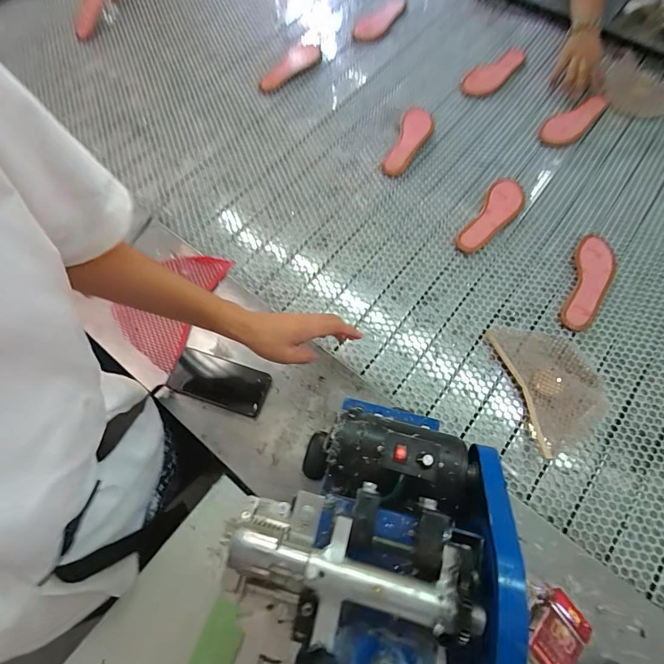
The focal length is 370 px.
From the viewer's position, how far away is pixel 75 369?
0.34 metres

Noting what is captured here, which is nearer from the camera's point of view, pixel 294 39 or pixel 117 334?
pixel 117 334

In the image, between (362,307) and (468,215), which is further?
(468,215)

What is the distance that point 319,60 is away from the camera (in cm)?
100.5

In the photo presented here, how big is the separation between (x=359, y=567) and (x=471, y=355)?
1.473ft

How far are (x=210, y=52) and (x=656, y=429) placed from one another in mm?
1420

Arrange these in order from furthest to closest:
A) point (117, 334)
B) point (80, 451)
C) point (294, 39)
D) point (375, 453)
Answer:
point (294, 39), point (117, 334), point (375, 453), point (80, 451)

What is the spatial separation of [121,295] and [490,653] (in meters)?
0.49

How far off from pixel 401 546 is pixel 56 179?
43.4 cm

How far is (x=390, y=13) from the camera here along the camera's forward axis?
103.3 cm

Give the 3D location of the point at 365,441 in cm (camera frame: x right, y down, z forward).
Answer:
(4.0, 13.2, 44.5)

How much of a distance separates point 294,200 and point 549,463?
0.70m

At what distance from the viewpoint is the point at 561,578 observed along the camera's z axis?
51.3 cm

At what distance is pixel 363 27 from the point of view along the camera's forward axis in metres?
1.06

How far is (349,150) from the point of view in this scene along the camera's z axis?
859mm

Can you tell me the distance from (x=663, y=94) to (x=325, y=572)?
4.246 feet

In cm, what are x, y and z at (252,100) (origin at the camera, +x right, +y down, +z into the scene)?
(-20.1, -58.8, 93.9)

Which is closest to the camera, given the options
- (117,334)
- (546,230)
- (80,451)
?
(80,451)

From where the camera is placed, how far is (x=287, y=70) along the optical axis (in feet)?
3.30

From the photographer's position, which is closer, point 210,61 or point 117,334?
point 117,334

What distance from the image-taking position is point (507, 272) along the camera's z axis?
740 millimetres

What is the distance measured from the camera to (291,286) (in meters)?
0.72

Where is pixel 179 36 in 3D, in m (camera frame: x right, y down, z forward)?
(-0.467, -0.908, 1.134)
